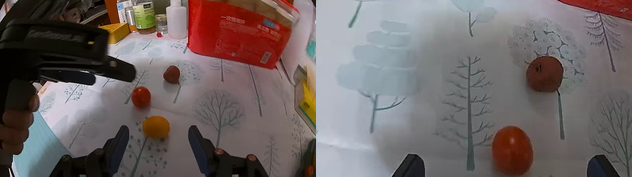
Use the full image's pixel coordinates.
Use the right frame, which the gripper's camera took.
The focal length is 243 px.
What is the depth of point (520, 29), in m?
0.237
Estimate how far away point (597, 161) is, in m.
0.103
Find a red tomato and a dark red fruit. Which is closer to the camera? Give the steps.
Red tomato: at (512, 150), depth ≈ 16.2 cm
Dark red fruit: at (545, 74), depth ≈ 19.8 cm
Compare the depths: 16.2 < 19.8
Closer: red tomato
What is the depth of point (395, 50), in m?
0.188
